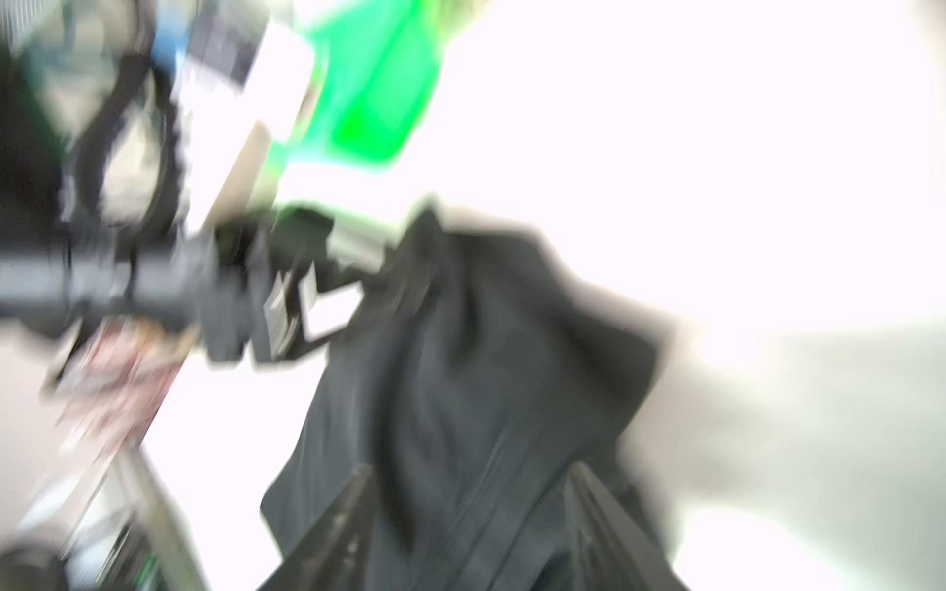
TCP approach distance the black shorts seen at [487, 358]	3.9 inches.
the black shorts seen at [487, 358] horizontal side vs hand	Right.
